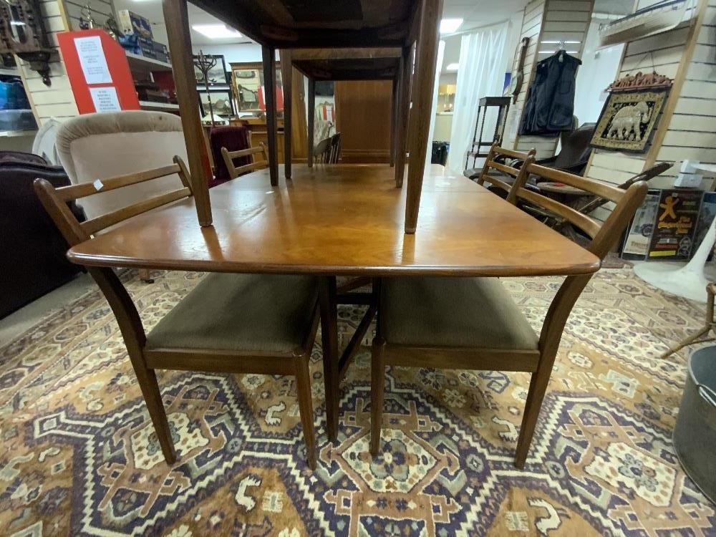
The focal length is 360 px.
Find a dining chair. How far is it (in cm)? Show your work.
Pixel: (488, 311)
Edges: (372, 402), (645, 187)
Apparent size = sqrt((645 - 372)^2 + (402 - 187)^2) = 347 px
Physical size ≈ 69.2 cm
Depth = focal length * physical size / apparent size = 360 * 69.2 / 347 = 71.8 cm
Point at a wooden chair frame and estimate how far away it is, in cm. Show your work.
Pixel: (550, 321)
Edges: (374, 455), (636, 182)
Apparent size = sqrt((636 - 374)^2 + (455 - 182)^2) = 378 px
Physical size ≈ 73.7 cm
Depth = focal length * physical size / apparent size = 360 * 73.7 / 378 = 70.2 cm
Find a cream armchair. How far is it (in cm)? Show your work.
Pixel: (121, 155)
Edges: (62, 163), (185, 146)
Apparent size = sqrt((185 - 62)^2 + (163 - 146)^2) = 124 px
Physical size ≈ 48.4 cm
Depth = focal length * physical size / apparent size = 360 * 48.4 / 124 = 140.5 cm
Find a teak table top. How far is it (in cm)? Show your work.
Pixel: (340, 229)
Edges: (75, 247), (598, 261)
Apparent size = sqrt((598 - 75)^2 + (261 - 247)^2) = 523 px
Physical size ≈ 92.0 cm
Depth = focal length * physical size / apparent size = 360 * 92.0 / 523 = 63.3 cm
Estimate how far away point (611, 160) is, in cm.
201.4
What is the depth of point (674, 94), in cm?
165.3
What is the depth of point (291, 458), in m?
0.840
